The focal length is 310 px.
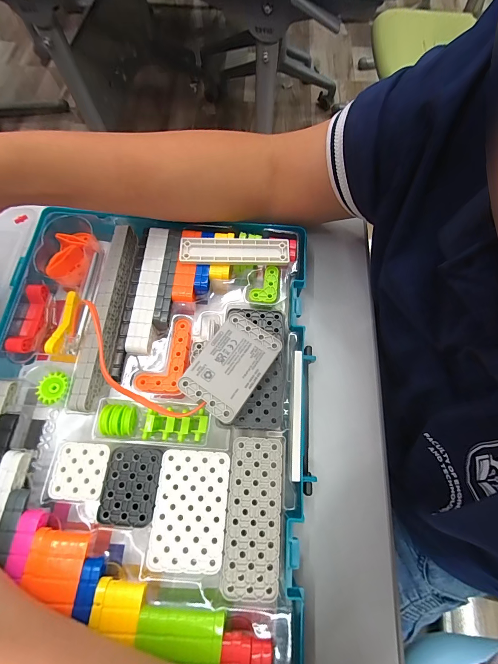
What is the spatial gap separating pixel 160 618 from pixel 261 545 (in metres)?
0.077

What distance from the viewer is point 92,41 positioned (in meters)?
1.037

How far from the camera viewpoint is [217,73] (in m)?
1.183

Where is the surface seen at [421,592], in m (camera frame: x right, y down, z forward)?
(0.210, 0.315, 0.364)

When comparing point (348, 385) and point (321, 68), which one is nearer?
point (348, 385)

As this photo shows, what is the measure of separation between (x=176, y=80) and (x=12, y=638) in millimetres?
1568

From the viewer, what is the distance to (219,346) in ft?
0.798

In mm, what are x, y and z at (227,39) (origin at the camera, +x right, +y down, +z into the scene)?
(-78, -1142, 1196)

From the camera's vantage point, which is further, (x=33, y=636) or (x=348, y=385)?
(x=348, y=385)

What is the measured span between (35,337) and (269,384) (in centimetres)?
20.9

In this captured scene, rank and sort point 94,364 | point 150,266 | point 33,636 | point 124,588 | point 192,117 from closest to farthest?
point 33,636 → point 124,588 → point 94,364 → point 150,266 → point 192,117

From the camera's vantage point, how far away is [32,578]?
206mm

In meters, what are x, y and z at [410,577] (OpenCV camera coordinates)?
(0.195, 0.294, 0.360)

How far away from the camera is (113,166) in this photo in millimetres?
226

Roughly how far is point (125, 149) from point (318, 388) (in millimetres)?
254

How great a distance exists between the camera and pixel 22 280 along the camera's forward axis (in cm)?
28.0

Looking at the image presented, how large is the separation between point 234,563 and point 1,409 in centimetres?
20.7

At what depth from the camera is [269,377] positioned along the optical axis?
25.4 cm

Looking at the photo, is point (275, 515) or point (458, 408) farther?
point (275, 515)

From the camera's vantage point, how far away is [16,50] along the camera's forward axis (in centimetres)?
131.5

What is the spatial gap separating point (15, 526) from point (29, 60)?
188.0cm

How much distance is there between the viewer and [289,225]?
0.988ft

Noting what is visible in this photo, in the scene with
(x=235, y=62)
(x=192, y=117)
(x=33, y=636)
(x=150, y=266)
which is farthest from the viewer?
(x=192, y=117)
